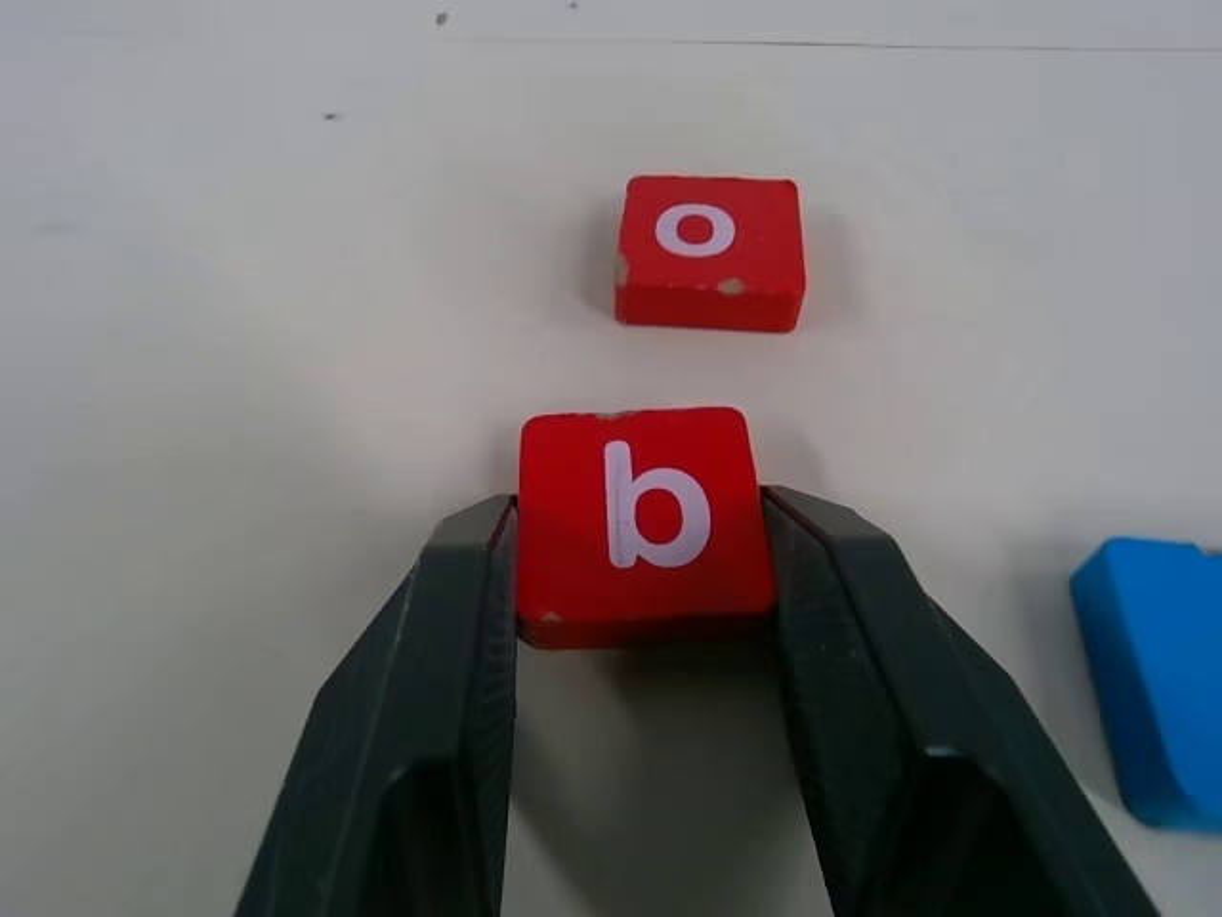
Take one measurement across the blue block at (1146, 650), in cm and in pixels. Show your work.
True size: about 3.4 cm
Endpoints: (1146, 539), (1146, 824)
Apparent size = 824 - 539 = 285 px
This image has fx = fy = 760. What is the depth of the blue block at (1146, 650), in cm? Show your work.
Distance from the camera = focal length * true size / apparent size = 760 * 3.4 / 285 = 9.1 cm
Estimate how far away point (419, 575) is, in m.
0.07
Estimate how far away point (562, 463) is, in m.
0.10
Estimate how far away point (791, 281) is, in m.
0.13
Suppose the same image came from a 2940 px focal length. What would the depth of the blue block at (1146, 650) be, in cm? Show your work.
Distance from the camera = focal length * true size / apparent size = 2940 * 3.4 / 285 = 35.1 cm
